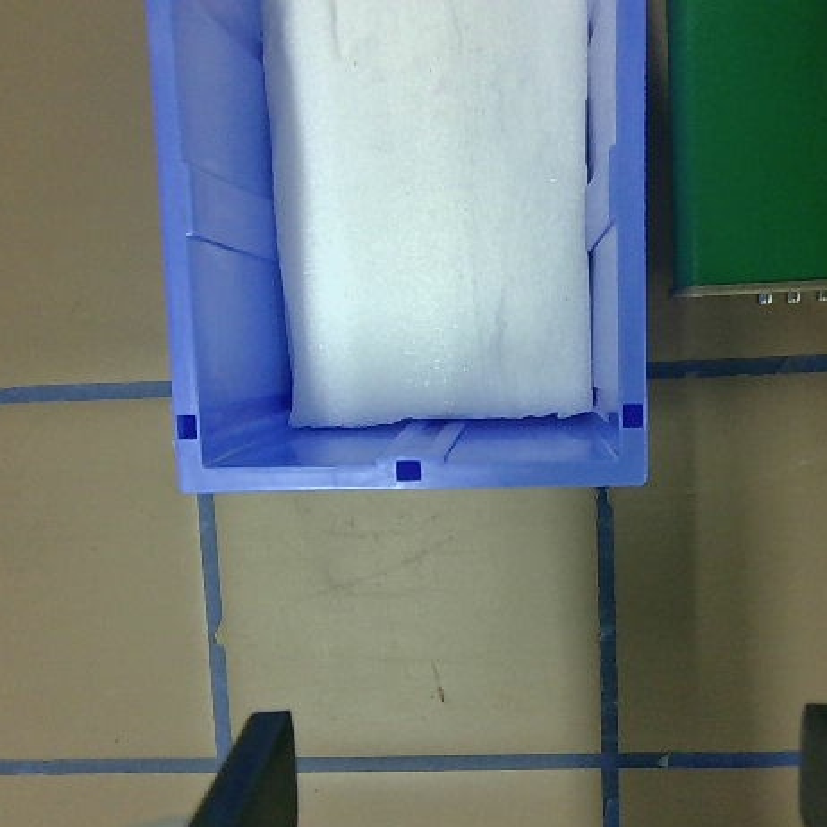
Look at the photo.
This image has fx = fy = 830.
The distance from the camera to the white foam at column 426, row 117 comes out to 43.7 centimeters.
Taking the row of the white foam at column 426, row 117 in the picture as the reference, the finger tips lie below it.
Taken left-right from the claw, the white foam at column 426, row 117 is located 4.1 centimeters left.
